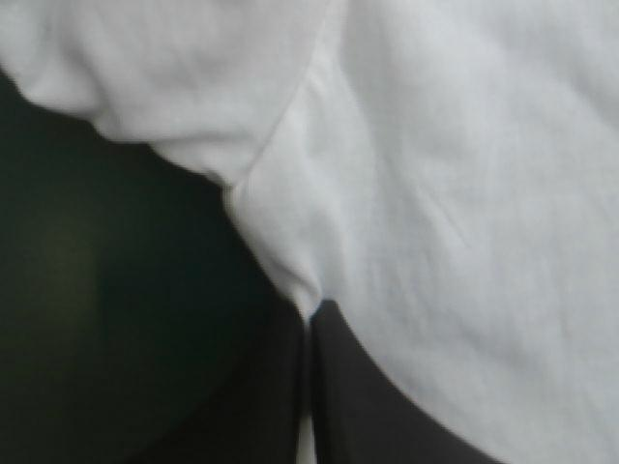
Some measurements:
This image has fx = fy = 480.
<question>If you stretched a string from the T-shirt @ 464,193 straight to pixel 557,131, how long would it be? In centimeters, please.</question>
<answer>About 2.7 centimeters</answer>
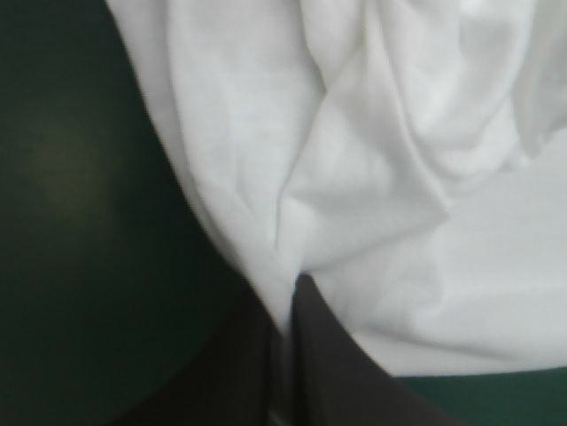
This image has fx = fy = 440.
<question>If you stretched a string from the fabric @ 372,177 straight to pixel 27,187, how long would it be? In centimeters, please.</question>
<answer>About 9.9 centimeters</answer>
